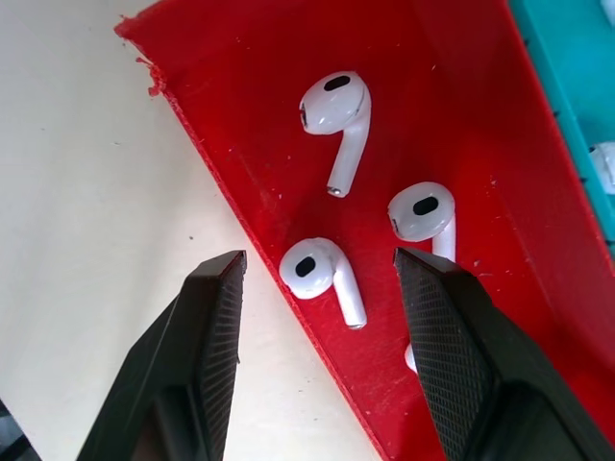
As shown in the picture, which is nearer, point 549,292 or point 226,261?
point 226,261

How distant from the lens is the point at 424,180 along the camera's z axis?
127 millimetres

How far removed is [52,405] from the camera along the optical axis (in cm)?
13.8

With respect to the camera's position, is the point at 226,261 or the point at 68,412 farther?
the point at 68,412

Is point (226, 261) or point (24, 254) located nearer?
point (226, 261)

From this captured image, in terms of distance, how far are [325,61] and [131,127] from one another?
66 mm

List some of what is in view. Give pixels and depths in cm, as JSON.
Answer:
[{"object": "red tray", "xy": [433, 85], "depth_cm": 12.2}]

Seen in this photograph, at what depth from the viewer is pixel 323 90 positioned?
10.8 centimetres

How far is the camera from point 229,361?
8.0 centimetres

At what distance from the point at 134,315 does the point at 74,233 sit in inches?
1.38

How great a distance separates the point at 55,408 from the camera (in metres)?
0.138

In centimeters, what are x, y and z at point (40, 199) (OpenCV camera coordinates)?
(-8.9, -1.0, 12.8)

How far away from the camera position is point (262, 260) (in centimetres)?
12.8

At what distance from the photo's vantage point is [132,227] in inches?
5.20

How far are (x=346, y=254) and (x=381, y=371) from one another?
0.142ft

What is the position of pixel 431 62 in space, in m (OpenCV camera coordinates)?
(0.040, -0.053, 0.121)

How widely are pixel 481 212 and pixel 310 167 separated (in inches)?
2.34

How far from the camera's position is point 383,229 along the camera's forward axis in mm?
129
